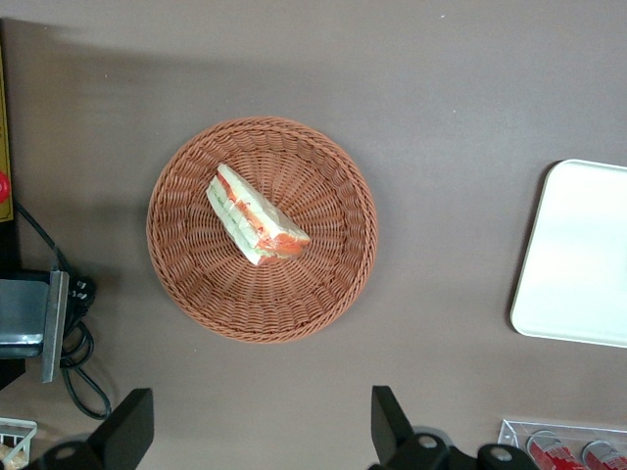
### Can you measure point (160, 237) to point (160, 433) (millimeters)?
330 millimeters.

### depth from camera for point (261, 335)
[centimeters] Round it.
51 centimeters.

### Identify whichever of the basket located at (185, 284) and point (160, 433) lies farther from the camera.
Point (160, 433).

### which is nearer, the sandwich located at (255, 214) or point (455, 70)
The sandwich located at (255, 214).

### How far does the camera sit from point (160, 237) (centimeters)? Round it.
48 centimeters.

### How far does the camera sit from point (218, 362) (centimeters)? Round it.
57 centimeters.

